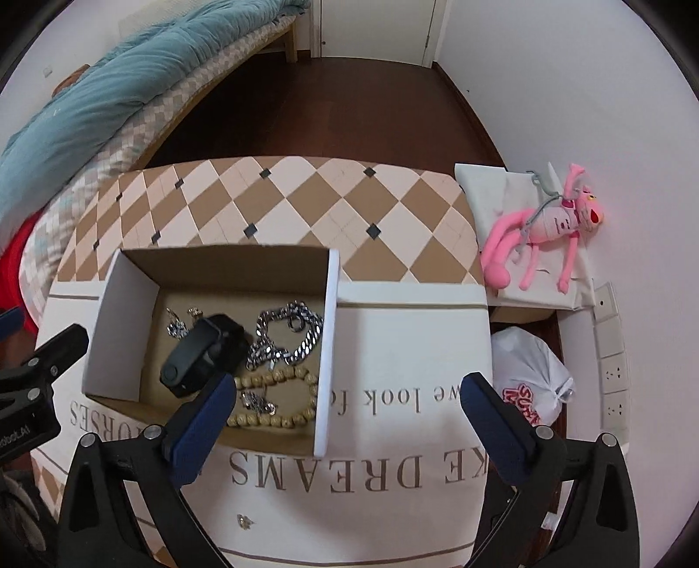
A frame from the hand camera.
Question: Which of the open cardboard box near (327, 349) and the white plastic bag near (528, 376) is at the front, depth-wise?
Answer: open cardboard box

Question: The printed white cloth near (393, 362) — depth? (Unit: centimetres) A rough figure will do.
Answer: 21

Question: Say the depth of the black wristband near (201, 354). (Unit: centimetres) A rough figure will do.
Answer: 15

Question: The pink plush toy near (551, 227) and the black wristband near (201, 354): distance? (Unit: centimetres) A rough figure will do.
Answer: 73

Question: Taking depth into account, what's the distance between the spot at (456, 95) and the spot at (361, 85)? (Unit: centimetres) A rough figure will do.
Answer: 59

Question: I wonder if the spot at (178, 393) is further away from the camera than the pink plush toy near (551, 227). (yes/no)
Answer: No

Question: The spot at (281, 395): less than 30 cm from camera? (yes/no)
Answer: Yes

Question: How far into the scene is the spot at (223, 110), counting from the camera? (Unit: centimetres) A rough figure will do.
Answer: 109

